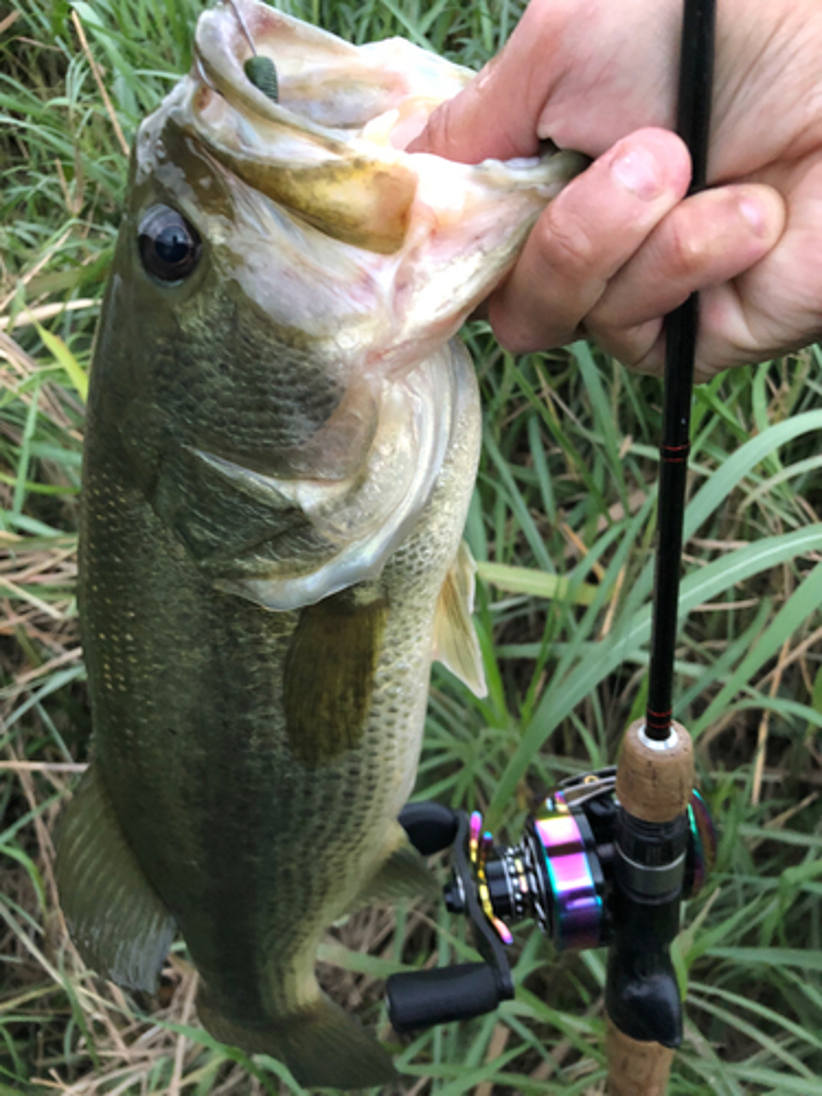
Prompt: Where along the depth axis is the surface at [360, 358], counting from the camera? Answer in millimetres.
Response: About 365 millimeters

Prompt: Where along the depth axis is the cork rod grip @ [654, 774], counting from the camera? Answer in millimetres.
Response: About 393 millimeters

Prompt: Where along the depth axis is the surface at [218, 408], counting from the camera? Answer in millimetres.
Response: About 375 millimeters

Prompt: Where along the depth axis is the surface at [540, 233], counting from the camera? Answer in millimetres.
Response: About 355 millimeters

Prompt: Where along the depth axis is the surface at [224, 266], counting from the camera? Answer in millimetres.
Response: About 358 millimeters

